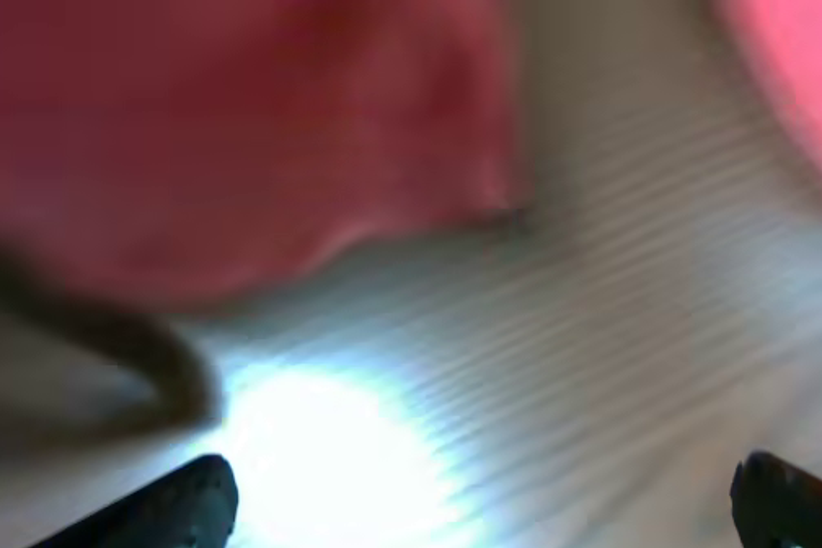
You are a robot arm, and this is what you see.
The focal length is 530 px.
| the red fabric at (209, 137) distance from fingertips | 3.1 inches |
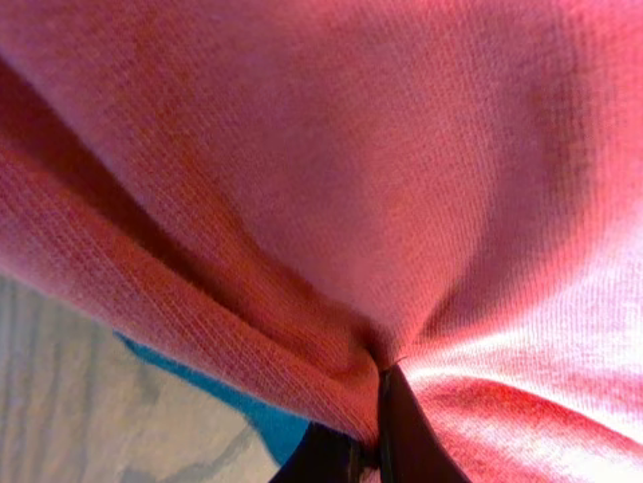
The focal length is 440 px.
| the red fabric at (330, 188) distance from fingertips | 2.2 inches |
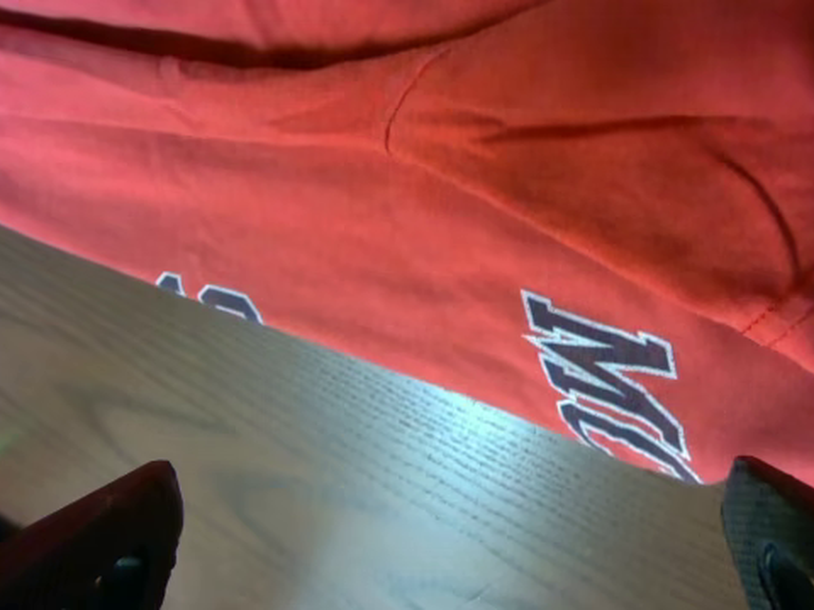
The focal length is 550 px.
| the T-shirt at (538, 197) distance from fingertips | 3.3 inches |
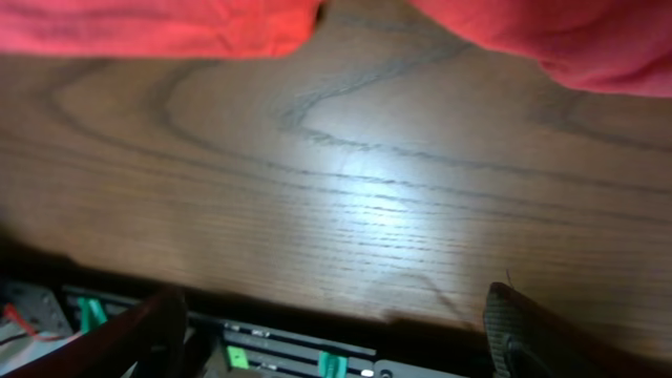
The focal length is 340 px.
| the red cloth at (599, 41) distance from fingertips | 6.3 inches |
